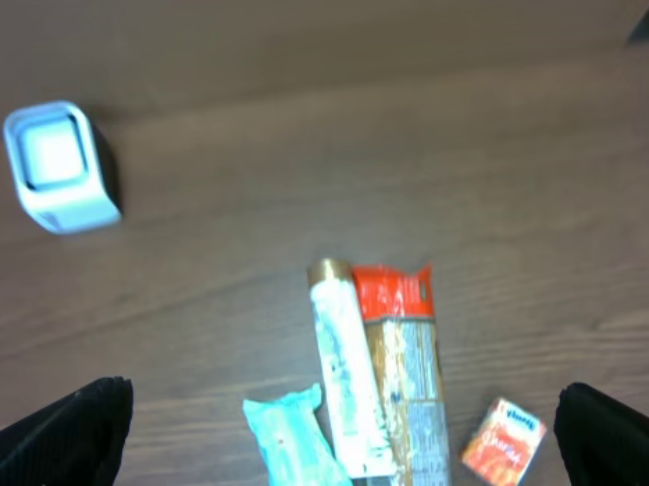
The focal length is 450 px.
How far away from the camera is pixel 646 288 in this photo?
487 mm

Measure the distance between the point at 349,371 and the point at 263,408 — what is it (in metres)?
0.09

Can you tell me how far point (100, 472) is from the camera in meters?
0.09

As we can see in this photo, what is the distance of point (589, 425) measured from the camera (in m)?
0.08

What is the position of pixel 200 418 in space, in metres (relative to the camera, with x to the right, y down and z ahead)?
(-0.128, 0.183, 0.473)

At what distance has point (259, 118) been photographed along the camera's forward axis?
608 mm

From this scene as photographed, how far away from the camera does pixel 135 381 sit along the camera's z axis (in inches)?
19.38

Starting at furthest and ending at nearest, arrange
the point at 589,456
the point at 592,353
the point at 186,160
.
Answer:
the point at 186,160 > the point at 592,353 > the point at 589,456

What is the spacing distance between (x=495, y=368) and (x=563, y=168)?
268 mm

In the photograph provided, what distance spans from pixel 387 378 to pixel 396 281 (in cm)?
10.0

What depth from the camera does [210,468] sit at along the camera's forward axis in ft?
1.49

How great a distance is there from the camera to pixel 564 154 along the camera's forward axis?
0.56 metres

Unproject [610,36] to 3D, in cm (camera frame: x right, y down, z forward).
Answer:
(39.5, -28.4, 59.6)

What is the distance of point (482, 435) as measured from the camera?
423mm

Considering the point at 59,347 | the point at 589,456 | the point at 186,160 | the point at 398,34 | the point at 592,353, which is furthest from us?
the point at 186,160

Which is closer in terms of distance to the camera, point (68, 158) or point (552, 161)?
point (68, 158)

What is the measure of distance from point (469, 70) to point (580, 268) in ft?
1.01

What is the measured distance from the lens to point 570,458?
0.09 m

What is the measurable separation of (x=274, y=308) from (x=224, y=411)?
118mm

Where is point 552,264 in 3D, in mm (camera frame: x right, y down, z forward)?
(262, 25, 505)

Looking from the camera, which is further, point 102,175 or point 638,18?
point 638,18

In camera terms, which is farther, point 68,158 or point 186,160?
point 186,160

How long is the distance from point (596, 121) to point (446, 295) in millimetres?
317
